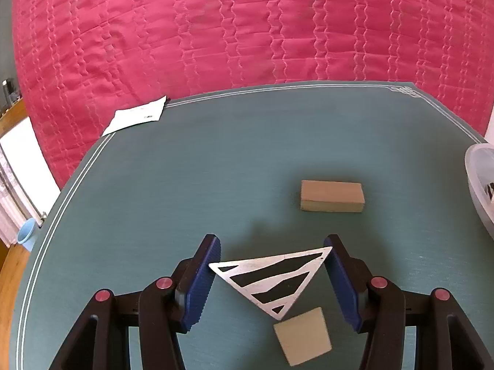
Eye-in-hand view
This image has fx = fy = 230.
Input: In a top-to-bottom list of what's in the photo, would the white paper slip be placed after the small pale wooden block @ (344,197)?
Output: no
Input: If a detector's box slid from the small pale wooden block @ (344,197) onto the white paper slip by mistake, did it slide left or right?
Output: left
Input: If I put my fingers on the right side of the white paper slip, from the camera's view, are they between the white paper slip and the small pale wooden block @ (344,197)?
Output: yes
Input: Someone sharing the camera's viewpoint is told to glance toward the red quilted cloth @ (126,15). With 12 o'clock straight ahead, should they glance nearer 3 o'clock or 9 o'clock?
Output: 9 o'clock
Input: Is `depth(the small pale wooden block @ (344,197)) - depth(the white paper slip)` positive or negative?
Output: negative
